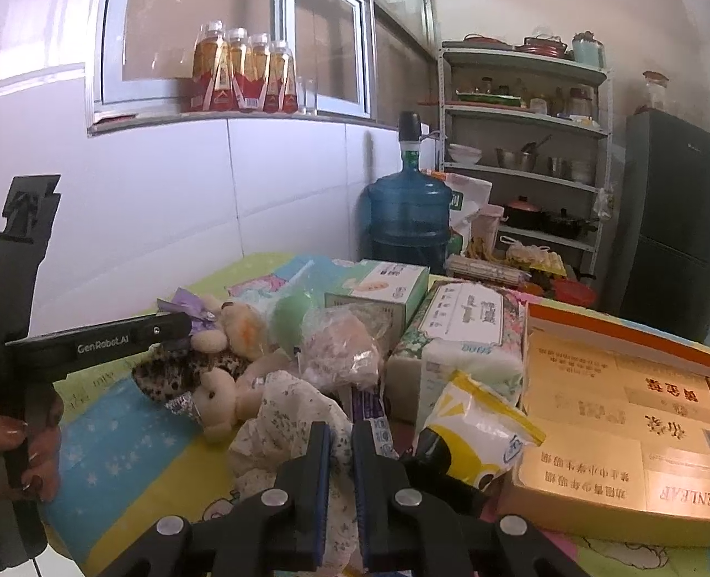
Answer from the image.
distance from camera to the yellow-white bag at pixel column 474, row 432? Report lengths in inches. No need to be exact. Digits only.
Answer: 5
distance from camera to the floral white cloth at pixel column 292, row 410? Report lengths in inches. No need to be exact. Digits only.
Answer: 5
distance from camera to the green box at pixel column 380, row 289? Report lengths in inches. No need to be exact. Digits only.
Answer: 10
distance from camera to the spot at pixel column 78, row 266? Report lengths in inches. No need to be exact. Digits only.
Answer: 13
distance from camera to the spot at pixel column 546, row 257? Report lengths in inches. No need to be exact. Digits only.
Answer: 52
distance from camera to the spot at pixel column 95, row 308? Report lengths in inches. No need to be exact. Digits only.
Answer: 14
